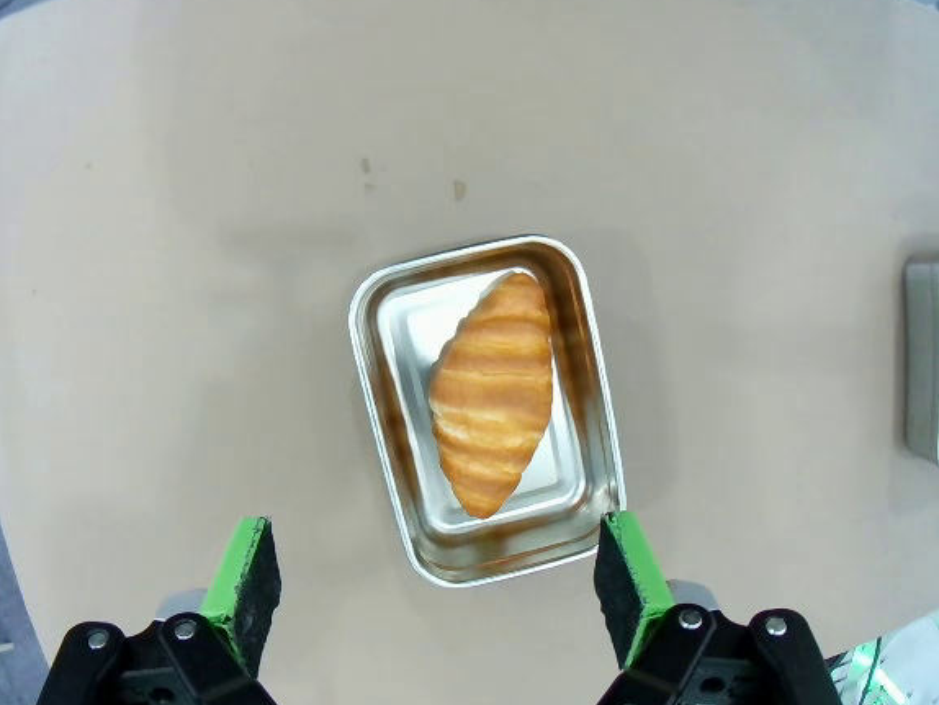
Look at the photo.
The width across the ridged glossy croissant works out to 6.8 cm.
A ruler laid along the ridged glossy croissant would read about 13.2 cm.
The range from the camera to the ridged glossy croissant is 31.9 cm.
